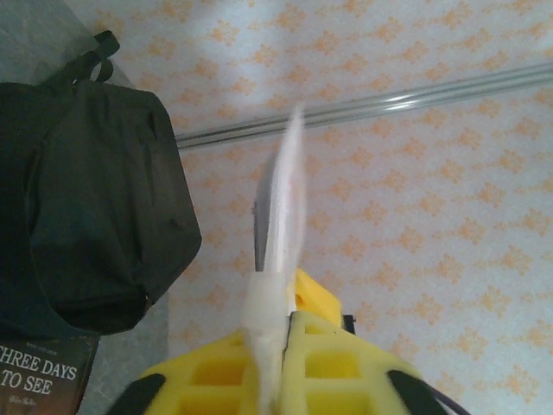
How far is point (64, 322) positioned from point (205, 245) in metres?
0.496

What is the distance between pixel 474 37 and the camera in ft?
2.216

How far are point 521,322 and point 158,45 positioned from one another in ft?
2.794

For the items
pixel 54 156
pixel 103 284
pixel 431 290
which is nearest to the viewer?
pixel 54 156

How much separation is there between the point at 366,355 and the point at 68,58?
2.031ft

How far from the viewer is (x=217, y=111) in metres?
0.819

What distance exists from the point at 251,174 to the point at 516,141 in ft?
1.966

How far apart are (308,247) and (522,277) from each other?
1.377 ft

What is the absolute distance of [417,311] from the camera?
0.666 m

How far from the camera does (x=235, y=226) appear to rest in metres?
0.795

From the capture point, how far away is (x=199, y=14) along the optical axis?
22.85 inches

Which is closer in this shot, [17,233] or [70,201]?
[17,233]

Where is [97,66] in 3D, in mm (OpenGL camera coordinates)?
(-281, 228, -541)

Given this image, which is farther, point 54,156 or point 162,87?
point 162,87

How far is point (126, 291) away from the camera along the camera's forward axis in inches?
17.58

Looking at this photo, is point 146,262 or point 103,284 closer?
point 103,284

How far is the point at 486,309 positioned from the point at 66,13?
0.897 metres

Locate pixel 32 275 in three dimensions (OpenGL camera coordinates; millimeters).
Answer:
(-192, -54, -270)

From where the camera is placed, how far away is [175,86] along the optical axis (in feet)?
2.396

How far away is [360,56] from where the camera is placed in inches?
27.45

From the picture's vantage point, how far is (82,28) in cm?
56.5

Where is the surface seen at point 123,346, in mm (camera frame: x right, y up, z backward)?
(-241, -224, -548)

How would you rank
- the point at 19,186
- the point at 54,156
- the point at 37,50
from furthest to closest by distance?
the point at 37,50 → the point at 54,156 → the point at 19,186
